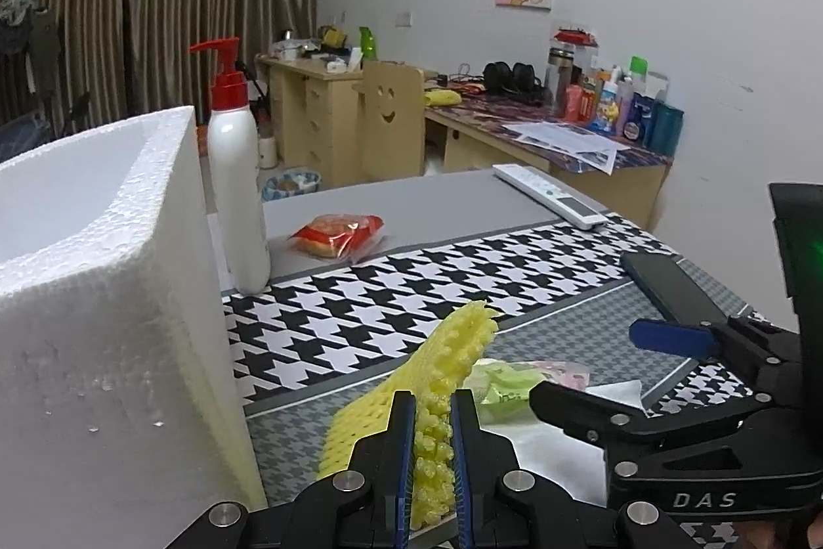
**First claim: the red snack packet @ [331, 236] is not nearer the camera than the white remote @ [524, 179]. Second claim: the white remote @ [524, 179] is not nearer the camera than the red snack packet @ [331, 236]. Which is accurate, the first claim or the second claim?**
the second claim

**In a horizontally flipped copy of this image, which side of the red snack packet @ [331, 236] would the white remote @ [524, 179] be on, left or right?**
left

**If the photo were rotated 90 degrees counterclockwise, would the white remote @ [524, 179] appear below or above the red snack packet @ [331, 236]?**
above

